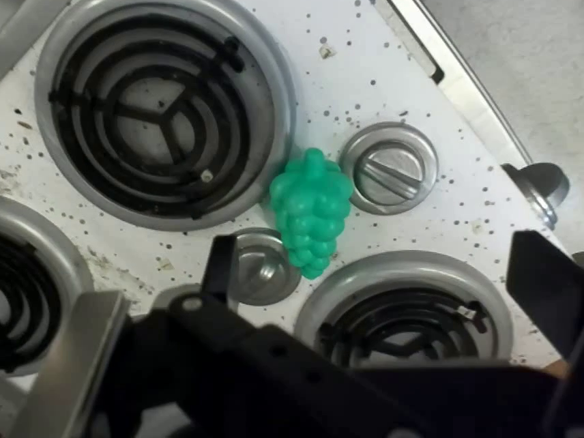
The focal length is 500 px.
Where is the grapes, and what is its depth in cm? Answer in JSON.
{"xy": [314, 210], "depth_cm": 24.8}
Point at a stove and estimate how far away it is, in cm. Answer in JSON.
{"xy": [323, 94], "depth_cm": 26.2}
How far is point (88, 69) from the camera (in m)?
0.252
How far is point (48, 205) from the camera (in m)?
0.296
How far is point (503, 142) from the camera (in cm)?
41.0
